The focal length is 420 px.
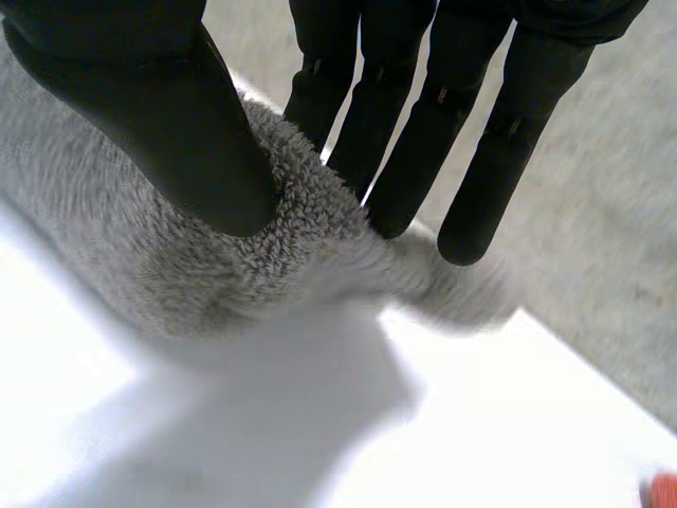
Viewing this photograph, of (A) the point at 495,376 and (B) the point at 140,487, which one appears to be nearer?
(B) the point at 140,487

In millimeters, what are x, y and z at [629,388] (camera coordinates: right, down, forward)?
(366, 172, 512)

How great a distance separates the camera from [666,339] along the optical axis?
0.49m

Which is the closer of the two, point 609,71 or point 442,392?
point 442,392

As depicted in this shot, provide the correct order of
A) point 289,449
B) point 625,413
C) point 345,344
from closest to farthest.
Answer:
point 289,449 < point 345,344 < point 625,413

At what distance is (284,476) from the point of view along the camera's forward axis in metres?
0.17

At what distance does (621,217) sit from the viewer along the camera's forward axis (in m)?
0.49

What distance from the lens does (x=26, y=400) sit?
0.14m

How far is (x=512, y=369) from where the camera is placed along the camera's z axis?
1.168ft

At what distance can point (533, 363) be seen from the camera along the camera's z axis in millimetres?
395

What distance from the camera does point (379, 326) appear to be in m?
0.29

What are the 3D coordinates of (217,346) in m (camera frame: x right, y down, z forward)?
(-0.057, 0.046, 0.201)

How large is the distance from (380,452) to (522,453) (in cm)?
12.1

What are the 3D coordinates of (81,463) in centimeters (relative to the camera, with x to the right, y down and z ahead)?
(-8.4, 7.0, 13.7)

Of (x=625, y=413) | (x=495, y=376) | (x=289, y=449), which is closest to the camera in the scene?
(x=289, y=449)

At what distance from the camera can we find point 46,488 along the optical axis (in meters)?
0.13

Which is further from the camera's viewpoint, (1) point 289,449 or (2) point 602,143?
(2) point 602,143

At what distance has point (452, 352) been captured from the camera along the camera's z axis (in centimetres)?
31.8

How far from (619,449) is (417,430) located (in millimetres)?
253

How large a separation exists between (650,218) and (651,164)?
0.202 feet

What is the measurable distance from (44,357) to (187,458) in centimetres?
6.7

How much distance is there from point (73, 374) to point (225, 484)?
0.07m
